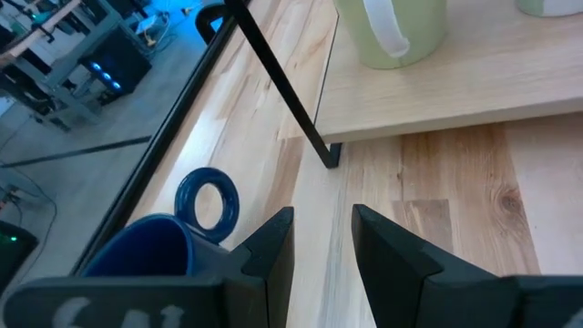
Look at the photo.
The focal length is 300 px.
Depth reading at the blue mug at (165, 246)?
21.8 cm
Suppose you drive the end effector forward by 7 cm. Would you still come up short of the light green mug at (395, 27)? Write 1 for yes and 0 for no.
1
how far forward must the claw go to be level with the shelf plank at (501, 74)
12.0 cm
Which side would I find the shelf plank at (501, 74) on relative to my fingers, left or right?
right
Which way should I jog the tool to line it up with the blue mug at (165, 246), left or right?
left
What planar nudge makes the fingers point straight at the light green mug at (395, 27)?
5.4 cm right and 7.5 cm up
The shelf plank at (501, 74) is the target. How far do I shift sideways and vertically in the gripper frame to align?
13.6 cm right and 4.7 cm up
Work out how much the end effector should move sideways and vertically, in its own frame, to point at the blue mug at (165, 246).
10.6 cm left and 7.5 cm down
